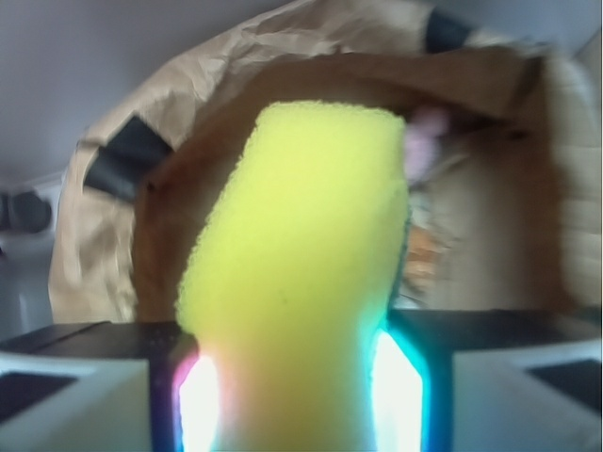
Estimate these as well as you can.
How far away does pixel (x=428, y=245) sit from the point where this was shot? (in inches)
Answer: ~8.5 inches
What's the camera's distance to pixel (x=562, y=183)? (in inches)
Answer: ~4.7 inches
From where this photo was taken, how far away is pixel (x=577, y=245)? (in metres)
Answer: ~0.113 metres
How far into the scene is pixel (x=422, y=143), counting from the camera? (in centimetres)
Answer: ~20.7 centimetres
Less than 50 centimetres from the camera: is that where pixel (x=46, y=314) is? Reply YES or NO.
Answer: YES
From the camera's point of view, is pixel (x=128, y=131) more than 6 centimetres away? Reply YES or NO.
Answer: YES
